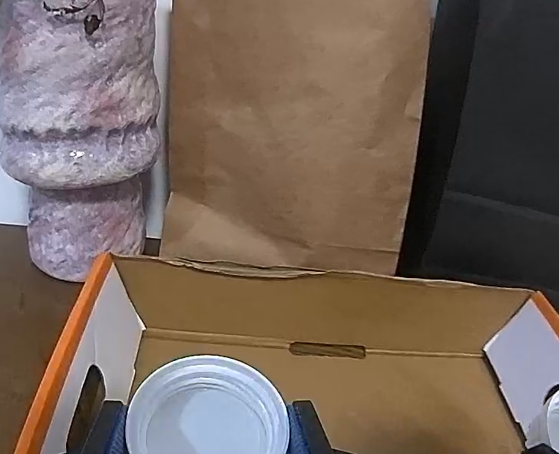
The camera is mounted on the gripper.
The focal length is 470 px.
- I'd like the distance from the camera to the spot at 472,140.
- about 31.5 cm
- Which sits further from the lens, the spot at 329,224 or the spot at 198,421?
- the spot at 329,224
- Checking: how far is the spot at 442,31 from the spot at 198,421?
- about 34.2 cm
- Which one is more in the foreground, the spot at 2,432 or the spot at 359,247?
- the spot at 2,432
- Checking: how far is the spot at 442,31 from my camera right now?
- about 33.7 cm
